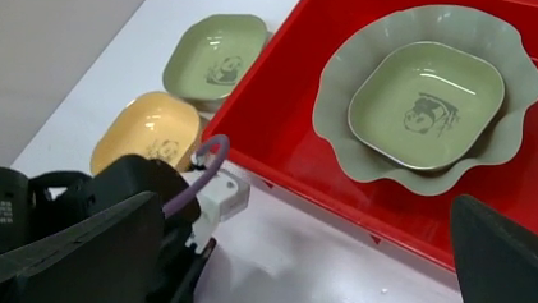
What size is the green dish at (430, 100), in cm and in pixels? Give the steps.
True size ~ 14.0 cm
Edge pixels: (386, 156), (464, 52)
Size in the image = sqrt((464 - 386)**2 + (156 - 52)**2) = 130 px
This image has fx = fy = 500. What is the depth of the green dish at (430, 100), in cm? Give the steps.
Distance = focal length * true size / size in the image = 500 * 14.0 / 130 = 53.8 cm
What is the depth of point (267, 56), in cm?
58.6
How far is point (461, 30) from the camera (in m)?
0.540
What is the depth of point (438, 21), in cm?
55.0
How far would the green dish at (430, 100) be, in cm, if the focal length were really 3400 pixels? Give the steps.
Distance = focal length * true size / size in the image = 3400 * 14.0 / 130 = 366.2 cm
